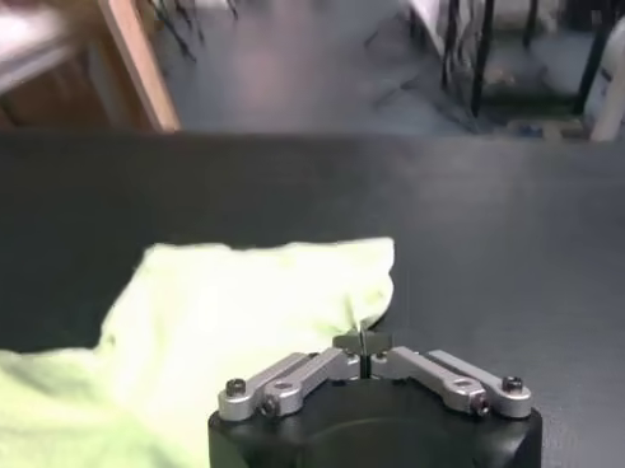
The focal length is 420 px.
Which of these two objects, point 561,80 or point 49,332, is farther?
point 561,80

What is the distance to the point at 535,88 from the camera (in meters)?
2.184

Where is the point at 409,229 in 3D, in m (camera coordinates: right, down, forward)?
(0.069, -0.003, 0.295)

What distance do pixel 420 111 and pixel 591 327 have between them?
2.050 m

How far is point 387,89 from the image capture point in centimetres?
236.4

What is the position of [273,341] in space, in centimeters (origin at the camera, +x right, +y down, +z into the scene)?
(-2.4, 6.6, 25.8)

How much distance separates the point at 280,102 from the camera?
7.838 feet

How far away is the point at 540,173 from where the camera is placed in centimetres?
32.6

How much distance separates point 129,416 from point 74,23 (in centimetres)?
96.8

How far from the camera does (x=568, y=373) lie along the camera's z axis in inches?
7.99

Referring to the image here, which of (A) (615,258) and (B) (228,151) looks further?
(B) (228,151)

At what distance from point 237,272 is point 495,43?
3.054 metres

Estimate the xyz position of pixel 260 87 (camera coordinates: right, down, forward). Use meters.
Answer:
(-0.314, -0.895, 2.589)

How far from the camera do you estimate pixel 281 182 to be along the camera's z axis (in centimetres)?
35.4

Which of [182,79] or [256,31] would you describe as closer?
[182,79]

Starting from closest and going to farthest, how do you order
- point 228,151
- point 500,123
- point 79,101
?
point 228,151
point 79,101
point 500,123

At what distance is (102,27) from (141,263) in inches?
34.87

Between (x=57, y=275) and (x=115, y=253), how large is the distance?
0.127 feet

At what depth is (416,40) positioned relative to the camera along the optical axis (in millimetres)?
2929

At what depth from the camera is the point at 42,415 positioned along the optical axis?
219mm

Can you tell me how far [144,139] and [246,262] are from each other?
233 mm

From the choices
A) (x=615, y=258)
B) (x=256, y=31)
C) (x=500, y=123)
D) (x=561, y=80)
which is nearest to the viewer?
(x=615, y=258)

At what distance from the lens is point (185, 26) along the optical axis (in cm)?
370.5
